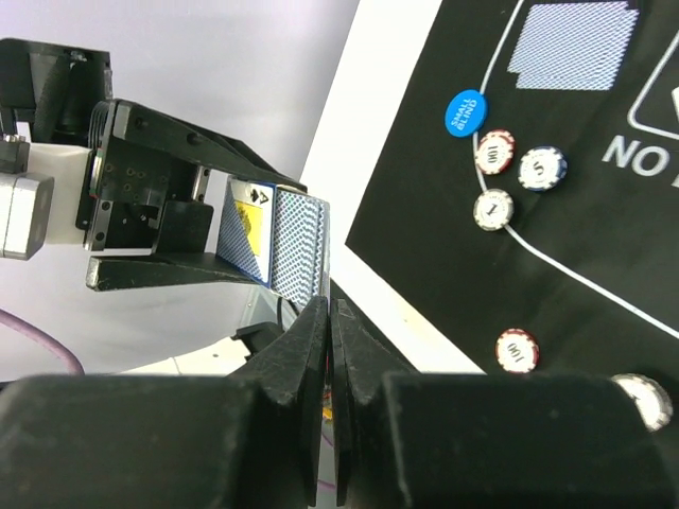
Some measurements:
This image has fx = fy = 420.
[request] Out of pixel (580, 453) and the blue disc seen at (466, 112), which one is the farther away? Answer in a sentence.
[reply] The more distant is the blue disc seen at (466, 112).
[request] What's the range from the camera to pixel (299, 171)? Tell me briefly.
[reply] About 76.2 centimetres from the camera.
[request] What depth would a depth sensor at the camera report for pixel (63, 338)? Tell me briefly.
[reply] Roughly 69.1 centimetres.
